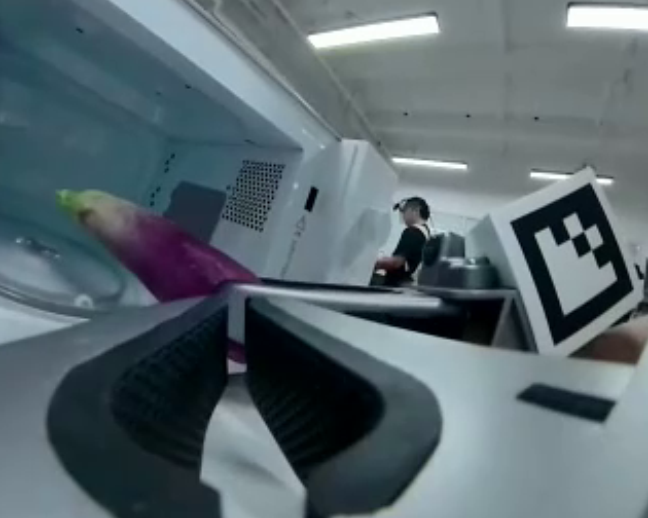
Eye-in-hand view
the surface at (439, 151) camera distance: 547.0 centimeters
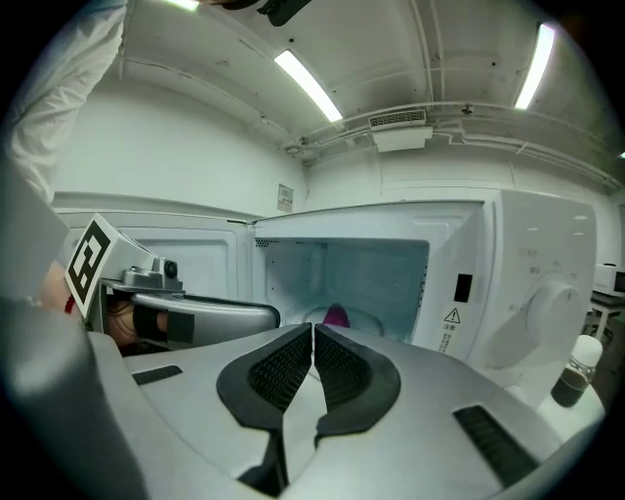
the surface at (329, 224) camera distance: 16.1 centimeters
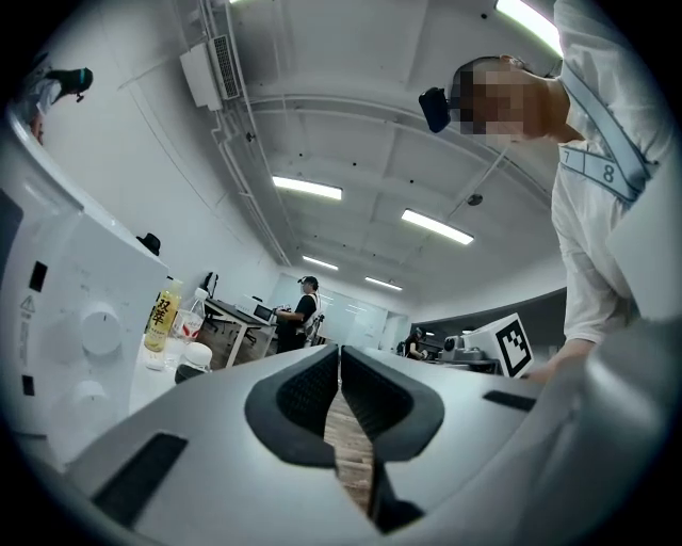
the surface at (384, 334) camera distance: 511.7 centimeters
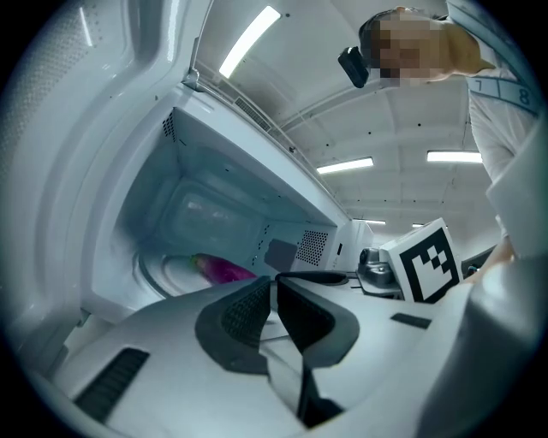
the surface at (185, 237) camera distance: 31.4 centimeters
